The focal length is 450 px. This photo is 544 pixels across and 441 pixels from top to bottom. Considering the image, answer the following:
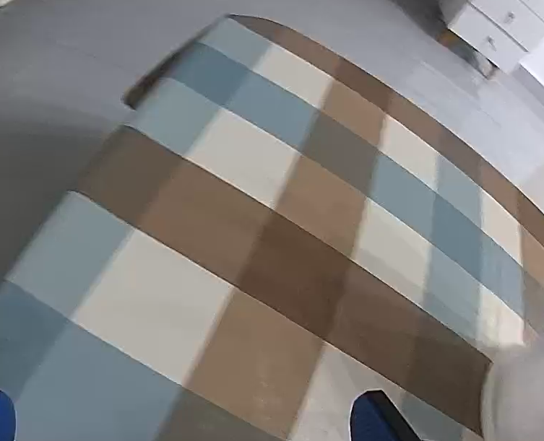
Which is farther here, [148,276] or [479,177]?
[479,177]

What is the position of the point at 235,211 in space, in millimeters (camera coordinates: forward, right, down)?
(270, -22, -5)

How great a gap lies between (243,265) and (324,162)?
120 millimetres

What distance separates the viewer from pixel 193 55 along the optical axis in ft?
1.115

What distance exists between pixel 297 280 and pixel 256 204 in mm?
54

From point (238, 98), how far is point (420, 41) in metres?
1.521

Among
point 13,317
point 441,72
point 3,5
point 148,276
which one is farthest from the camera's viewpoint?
point 441,72

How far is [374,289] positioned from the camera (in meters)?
0.287

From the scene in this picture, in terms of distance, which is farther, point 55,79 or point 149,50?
point 149,50

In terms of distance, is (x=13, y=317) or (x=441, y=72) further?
(x=441, y=72)

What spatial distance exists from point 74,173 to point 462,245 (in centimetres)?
54.6

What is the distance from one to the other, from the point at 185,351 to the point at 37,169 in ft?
1.728

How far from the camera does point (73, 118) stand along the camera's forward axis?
690 millimetres

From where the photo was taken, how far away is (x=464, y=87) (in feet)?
5.018

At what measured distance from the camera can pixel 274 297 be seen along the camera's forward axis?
250 mm

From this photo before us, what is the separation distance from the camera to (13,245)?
534 millimetres

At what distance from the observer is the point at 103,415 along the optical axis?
0.577 ft

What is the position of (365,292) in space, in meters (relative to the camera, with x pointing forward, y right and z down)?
(0.282, 0.061, 0.045)

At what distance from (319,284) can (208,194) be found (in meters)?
0.086

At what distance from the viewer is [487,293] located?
346 mm

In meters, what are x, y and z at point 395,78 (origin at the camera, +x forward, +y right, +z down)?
(1.276, 0.386, -0.432)

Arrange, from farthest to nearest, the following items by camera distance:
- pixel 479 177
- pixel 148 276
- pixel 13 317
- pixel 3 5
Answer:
pixel 3 5
pixel 479 177
pixel 148 276
pixel 13 317

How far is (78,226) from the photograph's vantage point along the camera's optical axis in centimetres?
22.0
